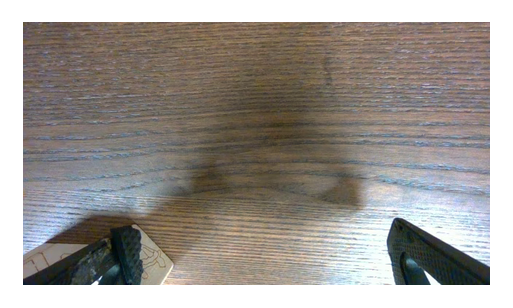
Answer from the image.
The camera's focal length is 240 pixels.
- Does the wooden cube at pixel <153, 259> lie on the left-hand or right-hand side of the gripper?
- left
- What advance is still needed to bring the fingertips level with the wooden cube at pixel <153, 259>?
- 1.1 cm
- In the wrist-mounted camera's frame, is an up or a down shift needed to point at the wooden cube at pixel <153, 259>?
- down
